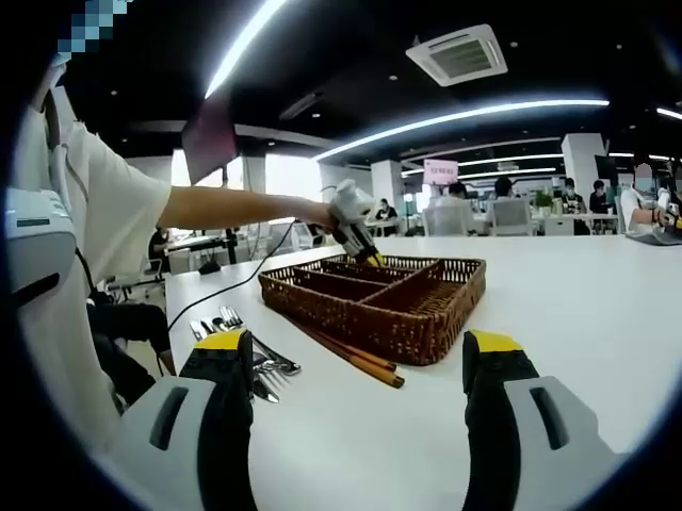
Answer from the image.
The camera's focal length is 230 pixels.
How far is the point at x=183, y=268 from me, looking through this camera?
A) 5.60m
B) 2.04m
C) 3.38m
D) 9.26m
B)
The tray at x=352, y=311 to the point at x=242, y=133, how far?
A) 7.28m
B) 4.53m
B)
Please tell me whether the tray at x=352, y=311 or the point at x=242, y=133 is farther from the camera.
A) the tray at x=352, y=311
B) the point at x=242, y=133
B)
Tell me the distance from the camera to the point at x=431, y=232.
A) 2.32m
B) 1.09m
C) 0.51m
A)
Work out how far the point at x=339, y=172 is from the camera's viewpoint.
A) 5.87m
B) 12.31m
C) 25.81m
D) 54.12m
A)
